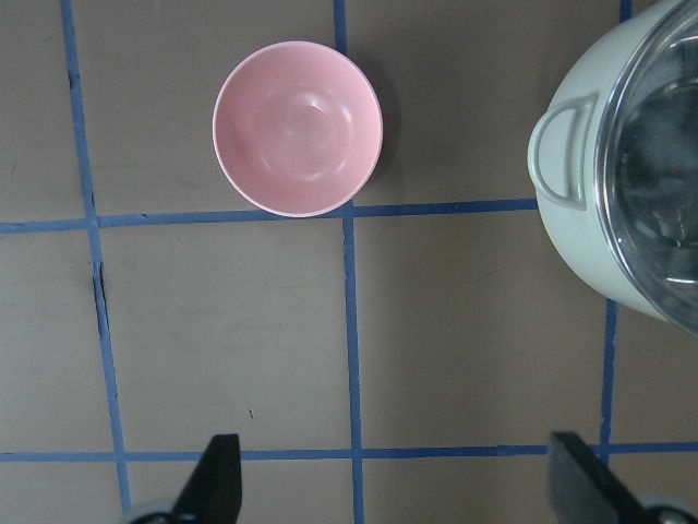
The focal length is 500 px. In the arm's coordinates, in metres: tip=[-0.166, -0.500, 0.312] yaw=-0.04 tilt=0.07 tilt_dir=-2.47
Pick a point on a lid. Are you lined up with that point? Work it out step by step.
Lid: pixel (648, 133)
Going straight down, the gripper lands at: (382, 275)
Offset right in the image ≈ 0.214 m
Offset up in the image ≈ 0.121 m
Image right, in the arm's axes = (cos(yaw), sin(yaw)) = (cos(-0.04), sin(-0.04)) = (0.999, -0.040)
Image up, in the arm's axes = (-sin(yaw), cos(yaw)) = (0.040, 0.999)
Move = offset right × image right + offset up × image up = 0.214 × (0.999, -0.040) + 0.121 × (0.040, 0.999) = (0.219, 0.112) m
Goal = tip + move = (-0.166, -0.500) + (0.219, 0.112) = (0.053, -0.388) m
Length of the move = √(0.219² + 0.112²) = 0.246 m
Lined up (within 0.02 m)? 0.246 ≥ 0.02, so no
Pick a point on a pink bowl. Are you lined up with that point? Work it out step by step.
Pink bowl: pixel (299, 124)
Going straight down, the gripper lands at: (382, 275)
Offset right in the image ≈ -0.073 m
Offset up in the image ≈ 0.136 m
Image right, in the arm's axes = (cos(yaw), sin(yaw)) = (cos(-0.04), sin(-0.04)) = (0.999, -0.040)
Image up, in the arm's axes = (-sin(yaw), cos(yaw)) = (0.040, 0.999)
Move = offset right × image right + offset up × image up = -0.073 × (0.999, -0.040) + 0.136 × (0.040, 0.999) = (-0.067, 0.139) m
Goal = tip + move = (-0.166, -0.500) + (-0.067, 0.139) = (-0.233, -0.361) m
Length of the move = √((-0.067)² + 0.139²) = 0.154 m
Lined up (within 0.02 m)? 0.154 ≥ 0.02, so no
